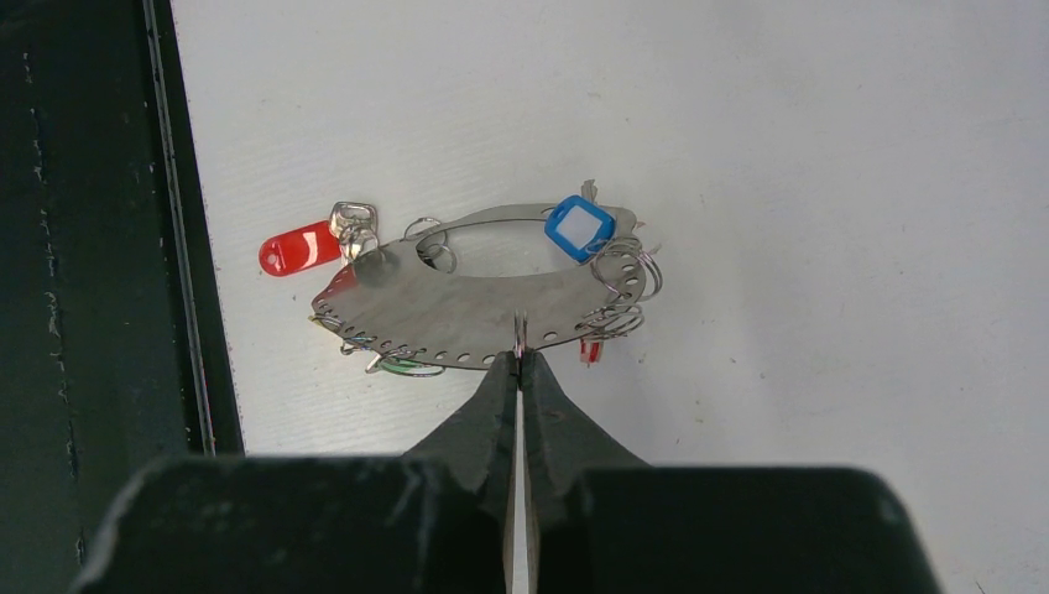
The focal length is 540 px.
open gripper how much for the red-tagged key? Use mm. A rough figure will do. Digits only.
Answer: 24
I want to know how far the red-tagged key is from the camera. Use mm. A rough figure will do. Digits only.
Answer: 291
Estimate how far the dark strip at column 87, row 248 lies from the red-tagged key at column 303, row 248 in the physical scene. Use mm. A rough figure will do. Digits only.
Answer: 126
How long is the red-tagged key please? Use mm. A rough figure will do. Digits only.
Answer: 43
